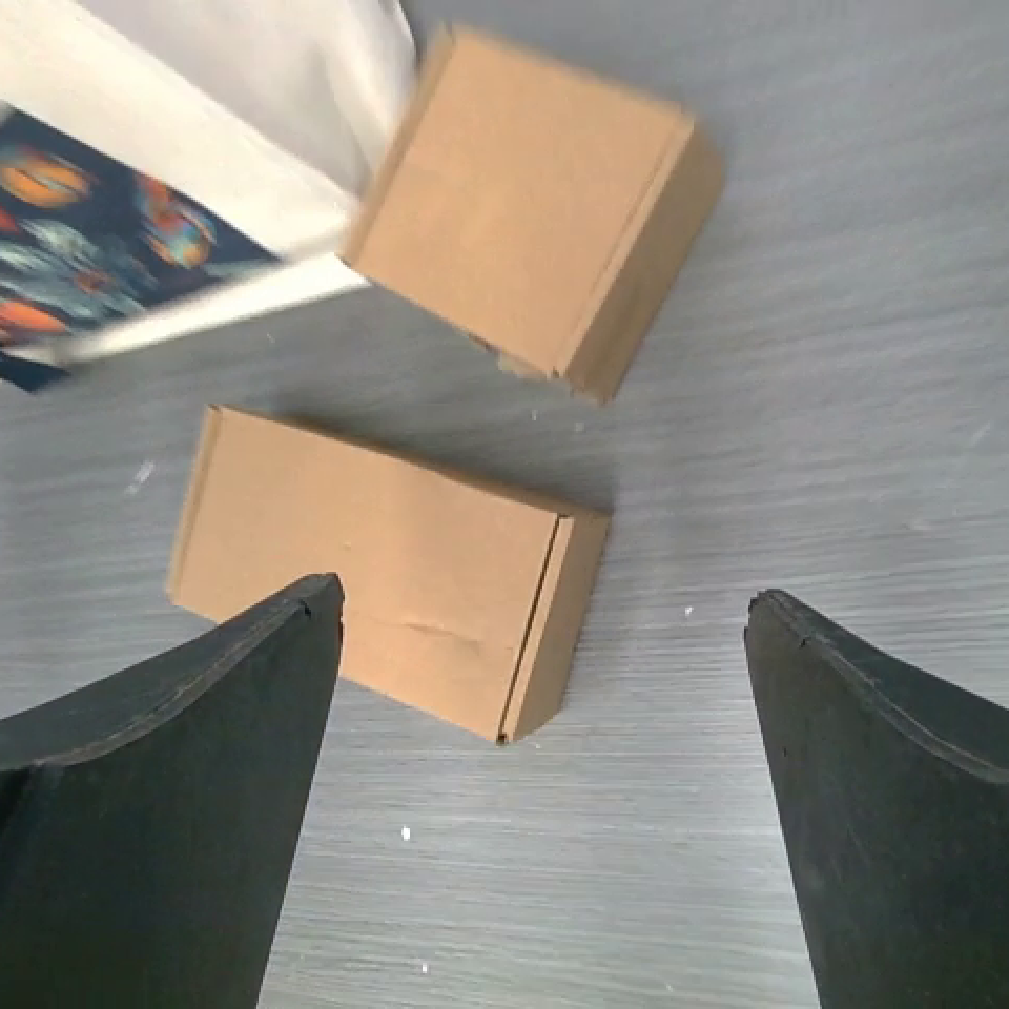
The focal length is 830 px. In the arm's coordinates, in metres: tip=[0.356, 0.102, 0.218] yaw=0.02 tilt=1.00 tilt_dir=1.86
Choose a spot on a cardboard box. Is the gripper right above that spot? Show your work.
Cardboard box: pixel (465, 577)
Going straight down, the gripper lands at: (733, 581)
Gap right in the picture ~ -0.092 m
Gap up in the picture ~ 0.002 m
Picture right, in the arm's axes = (cos(yaw), sin(yaw)) = (cos(0.02), sin(0.02)) = (1.000, 0.020)
Picture up, in the arm's axes = (-sin(yaw), cos(yaw)) = (-0.020, 1.000)
Move = gap right * picture right + gap up * picture up = -0.092 * (1.000, 0.020) + 0.002 * (-0.020, 1.000) = (-0.092, 0.000) m
New position = tip + move = (0.356, 0.102) + (-0.092, 0.000) = (0.264, 0.102) m
Distance to move = sqrt((-0.092)**2 + 0.000**2) = 0.092 m
Lined up (within 0.02 m)? 0.092 >= 0.02, so no
